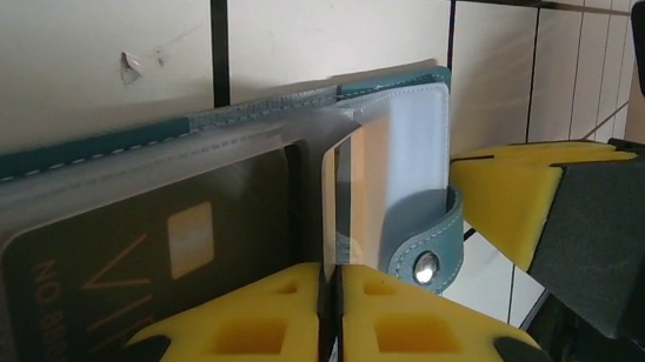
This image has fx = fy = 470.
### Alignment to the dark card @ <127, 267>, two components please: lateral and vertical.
Left by 3.2cm, up by 2.0cm.

